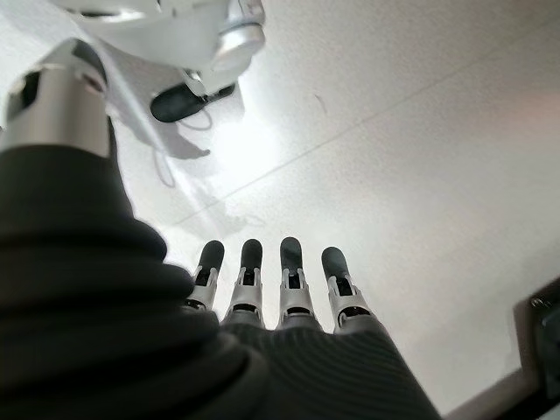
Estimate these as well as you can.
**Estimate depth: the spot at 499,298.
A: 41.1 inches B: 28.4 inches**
B

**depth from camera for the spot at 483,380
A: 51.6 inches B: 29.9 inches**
B

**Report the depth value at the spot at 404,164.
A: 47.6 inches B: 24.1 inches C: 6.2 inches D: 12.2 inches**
B

